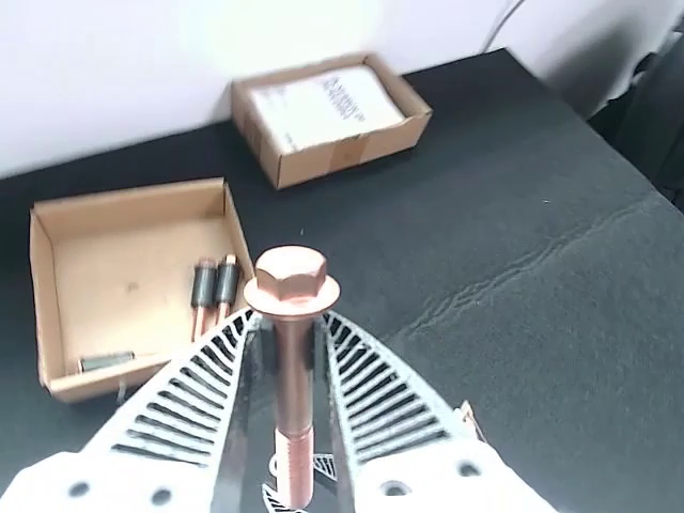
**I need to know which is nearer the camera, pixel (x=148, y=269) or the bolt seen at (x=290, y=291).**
bolt seen at (x=290, y=291)

